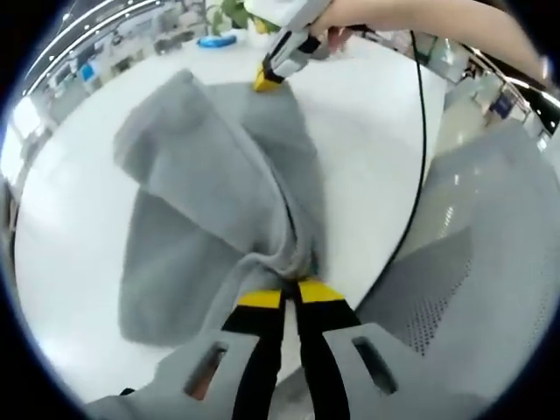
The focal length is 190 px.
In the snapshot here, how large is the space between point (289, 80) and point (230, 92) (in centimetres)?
15.0

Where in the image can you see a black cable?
(424, 149)

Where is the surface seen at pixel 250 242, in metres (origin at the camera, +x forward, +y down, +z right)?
(0.137, 0.028, -0.027)

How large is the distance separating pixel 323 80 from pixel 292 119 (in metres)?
0.20

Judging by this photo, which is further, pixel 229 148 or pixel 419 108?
pixel 419 108

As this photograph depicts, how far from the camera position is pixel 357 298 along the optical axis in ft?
0.44

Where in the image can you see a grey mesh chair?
(455,289)

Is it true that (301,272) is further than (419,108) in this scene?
No

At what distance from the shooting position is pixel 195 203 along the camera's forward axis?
0.14 m

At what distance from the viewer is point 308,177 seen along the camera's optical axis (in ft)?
0.60

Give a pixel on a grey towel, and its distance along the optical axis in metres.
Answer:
(210,193), 0.149 metres

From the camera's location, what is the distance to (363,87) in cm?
33.2

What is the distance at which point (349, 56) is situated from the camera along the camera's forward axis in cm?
48.4

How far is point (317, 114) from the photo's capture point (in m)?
0.25

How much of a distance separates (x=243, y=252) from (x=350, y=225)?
0.323 ft

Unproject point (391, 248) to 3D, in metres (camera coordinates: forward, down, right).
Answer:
(0.157, 0.041, 0.102)

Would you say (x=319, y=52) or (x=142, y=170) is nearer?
(x=142, y=170)

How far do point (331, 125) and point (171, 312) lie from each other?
0.920 feet

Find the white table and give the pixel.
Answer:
[70,227]

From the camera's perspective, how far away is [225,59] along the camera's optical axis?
395 millimetres

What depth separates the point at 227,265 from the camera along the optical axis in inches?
5.14
